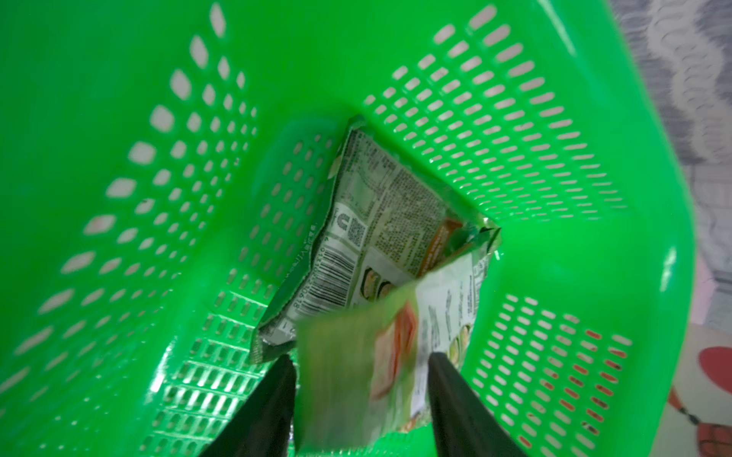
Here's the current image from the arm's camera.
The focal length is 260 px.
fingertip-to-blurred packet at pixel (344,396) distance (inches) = 0.7
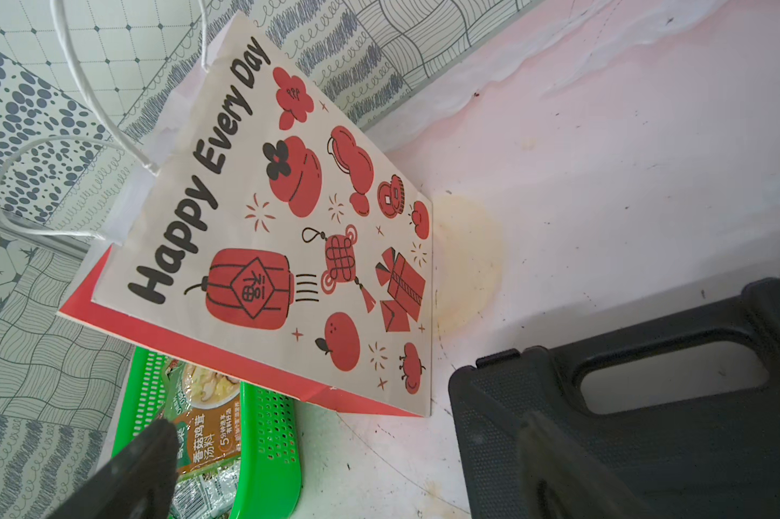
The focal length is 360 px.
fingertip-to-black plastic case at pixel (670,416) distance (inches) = 6.8
